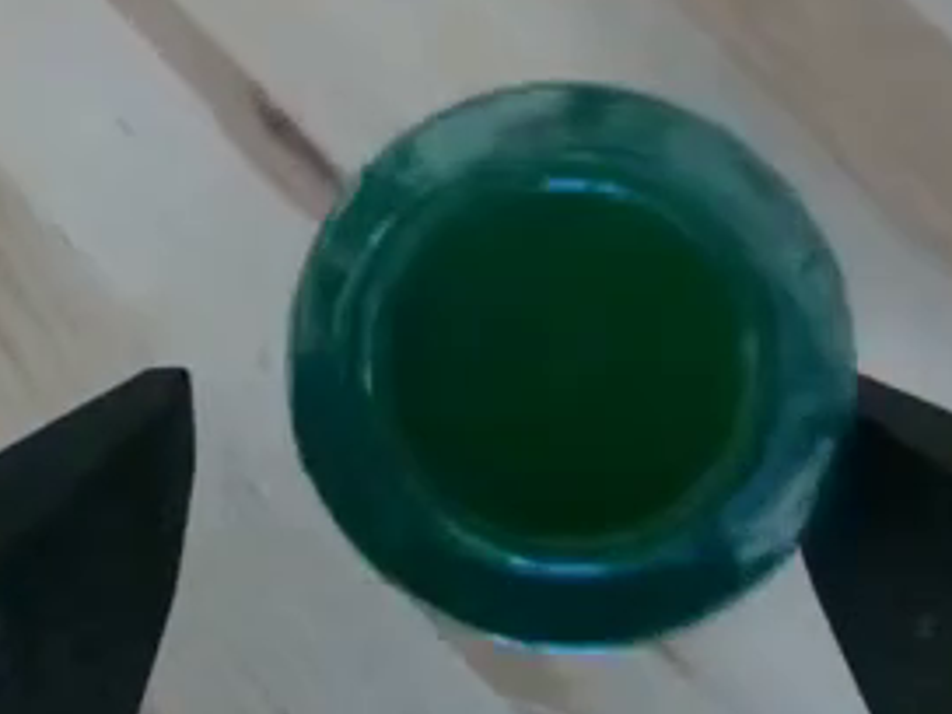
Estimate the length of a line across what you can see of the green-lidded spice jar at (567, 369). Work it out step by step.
Actual span ≈ 4.1 cm
Endpoints: (459, 622), (678, 111)
Span in the image = √((678 − 459)² + (622 − 111)²) = 556 px
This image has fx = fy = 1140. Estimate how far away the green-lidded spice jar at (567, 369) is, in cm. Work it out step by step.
Depth = focal length × actual span / span in the image = 1140 × 4.1 / 556 = 8.4 cm
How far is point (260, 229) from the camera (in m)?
0.199
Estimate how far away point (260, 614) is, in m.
0.192
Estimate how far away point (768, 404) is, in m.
0.079
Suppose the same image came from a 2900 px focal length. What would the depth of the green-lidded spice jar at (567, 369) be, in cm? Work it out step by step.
Depth = focal length × actual span / span in the image = 2900 × 4.1 / 556 = 21.4 cm
